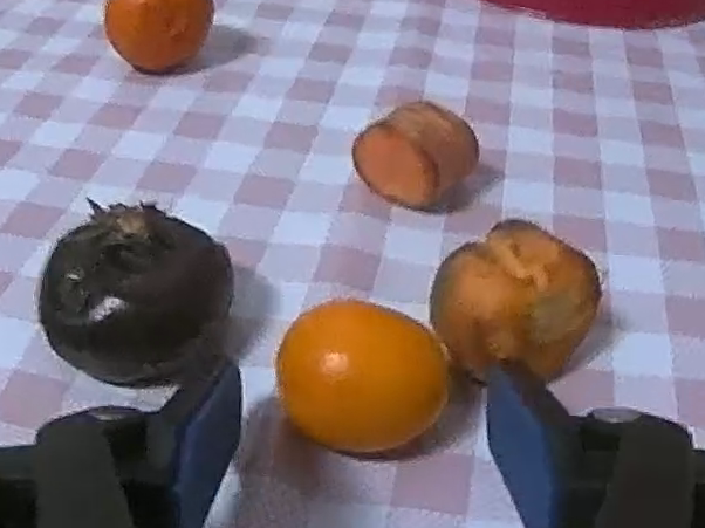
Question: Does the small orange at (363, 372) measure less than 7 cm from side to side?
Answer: Yep

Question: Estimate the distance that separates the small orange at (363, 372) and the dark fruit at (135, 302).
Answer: Roughly 5.0 cm.

